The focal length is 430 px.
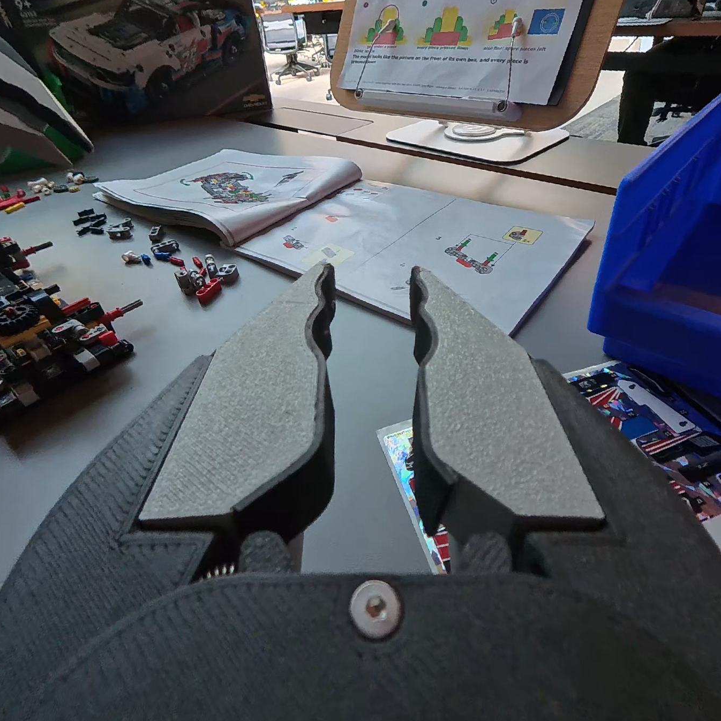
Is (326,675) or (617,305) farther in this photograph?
(617,305)

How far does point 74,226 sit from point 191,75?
50.1cm

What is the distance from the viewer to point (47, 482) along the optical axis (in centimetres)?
22.2

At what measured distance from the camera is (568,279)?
0.306 meters

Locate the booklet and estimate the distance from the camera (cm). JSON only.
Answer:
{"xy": [416, 243], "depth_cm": 35.8}

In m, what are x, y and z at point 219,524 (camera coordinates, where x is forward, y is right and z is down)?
(0.066, -0.020, 0.023)

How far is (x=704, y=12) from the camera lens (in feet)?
4.087

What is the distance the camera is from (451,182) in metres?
0.465

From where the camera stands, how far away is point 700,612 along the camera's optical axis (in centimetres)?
5.6

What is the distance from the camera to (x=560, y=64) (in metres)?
0.391

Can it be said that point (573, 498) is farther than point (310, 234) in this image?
No

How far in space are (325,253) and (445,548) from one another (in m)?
0.250

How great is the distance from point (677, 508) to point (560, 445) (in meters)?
0.018

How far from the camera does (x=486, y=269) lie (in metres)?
0.321

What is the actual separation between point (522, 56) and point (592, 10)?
0.228 feet

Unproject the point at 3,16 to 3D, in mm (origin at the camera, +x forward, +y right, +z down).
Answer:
(656, -577, -560)

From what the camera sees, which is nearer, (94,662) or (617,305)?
(94,662)

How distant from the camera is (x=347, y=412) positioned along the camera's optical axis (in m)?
0.236
